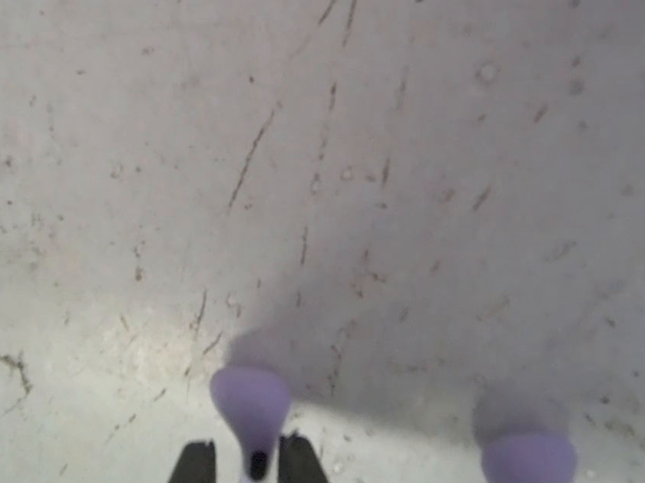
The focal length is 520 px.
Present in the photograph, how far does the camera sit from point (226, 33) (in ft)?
0.30

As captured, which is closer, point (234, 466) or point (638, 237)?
point (638, 237)

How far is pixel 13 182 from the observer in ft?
0.34

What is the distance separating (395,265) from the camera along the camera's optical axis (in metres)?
0.10

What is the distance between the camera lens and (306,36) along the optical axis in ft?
0.30

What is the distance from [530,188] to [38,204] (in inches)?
3.87

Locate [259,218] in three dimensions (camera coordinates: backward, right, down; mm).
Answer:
(-103, -13, -5)

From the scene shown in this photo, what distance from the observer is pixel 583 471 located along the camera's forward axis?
116mm

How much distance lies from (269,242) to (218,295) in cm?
1.6

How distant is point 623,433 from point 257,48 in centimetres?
9.7

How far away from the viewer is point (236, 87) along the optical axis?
3.75 inches

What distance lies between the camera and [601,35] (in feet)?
0.30

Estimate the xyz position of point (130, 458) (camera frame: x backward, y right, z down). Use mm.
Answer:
(-123, -46, 47)

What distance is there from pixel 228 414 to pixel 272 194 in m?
0.04

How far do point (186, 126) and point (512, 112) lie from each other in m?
0.06

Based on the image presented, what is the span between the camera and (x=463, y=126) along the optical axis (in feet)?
0.32

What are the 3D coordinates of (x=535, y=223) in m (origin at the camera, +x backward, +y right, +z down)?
(-0.101, 0.037, -0.004)

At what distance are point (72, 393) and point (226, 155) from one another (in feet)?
0.22

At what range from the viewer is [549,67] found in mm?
92

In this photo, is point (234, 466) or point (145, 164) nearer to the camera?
point (145, 164)

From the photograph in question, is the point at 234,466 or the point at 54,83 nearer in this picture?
the point at 54,83
